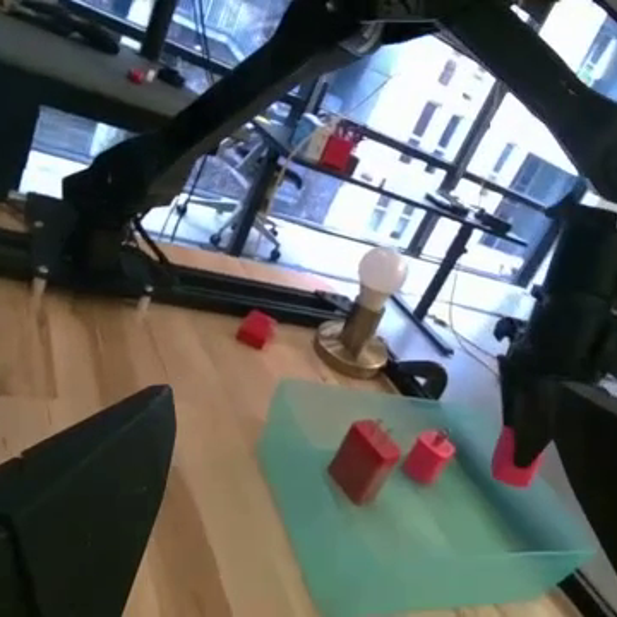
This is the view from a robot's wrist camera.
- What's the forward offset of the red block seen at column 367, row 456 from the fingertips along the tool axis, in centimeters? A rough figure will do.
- approximately 31 cm
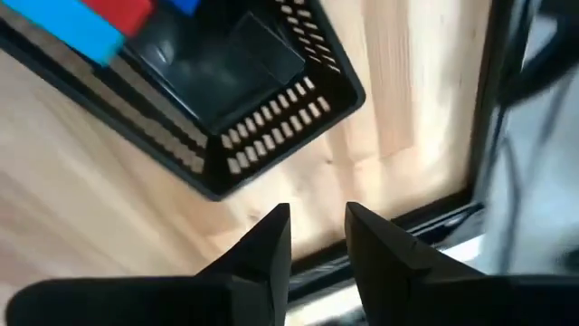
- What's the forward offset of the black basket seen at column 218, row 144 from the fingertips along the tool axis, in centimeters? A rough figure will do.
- approximately 10 cm
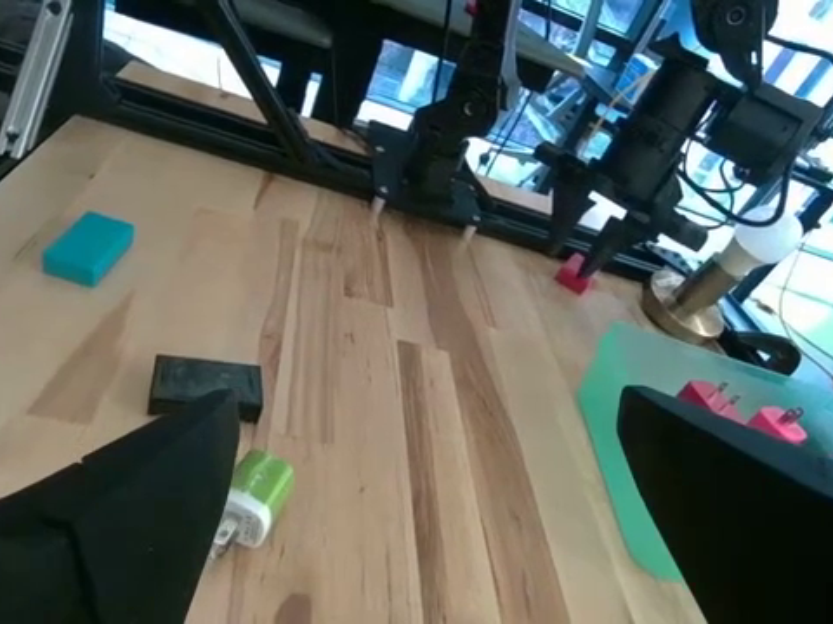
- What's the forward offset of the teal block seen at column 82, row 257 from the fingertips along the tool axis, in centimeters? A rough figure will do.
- approximately 26 cm
